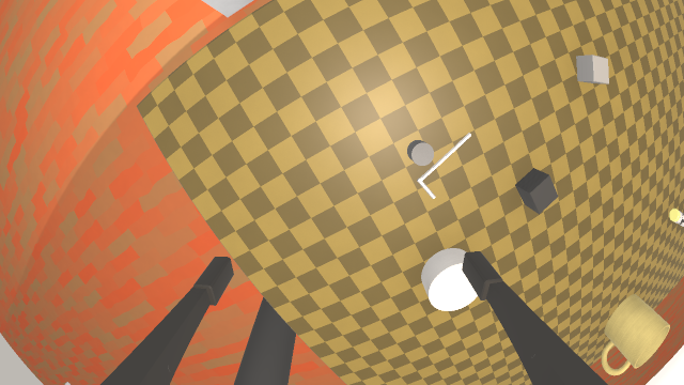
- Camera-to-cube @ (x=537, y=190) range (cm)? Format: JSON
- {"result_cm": 18.5}
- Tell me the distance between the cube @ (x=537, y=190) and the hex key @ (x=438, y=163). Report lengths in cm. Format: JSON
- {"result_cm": 8.1}
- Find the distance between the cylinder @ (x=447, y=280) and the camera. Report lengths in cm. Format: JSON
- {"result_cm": 20.6}
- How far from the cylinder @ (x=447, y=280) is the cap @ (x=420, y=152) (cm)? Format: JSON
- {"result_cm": 10.0}
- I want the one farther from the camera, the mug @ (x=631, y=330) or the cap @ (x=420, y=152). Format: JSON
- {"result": "mug"}
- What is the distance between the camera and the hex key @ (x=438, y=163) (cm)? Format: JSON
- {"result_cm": 19.9}
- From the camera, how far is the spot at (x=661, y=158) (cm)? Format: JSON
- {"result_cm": 19.8}
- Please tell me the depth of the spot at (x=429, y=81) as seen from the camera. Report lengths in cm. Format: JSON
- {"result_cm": 18.4}
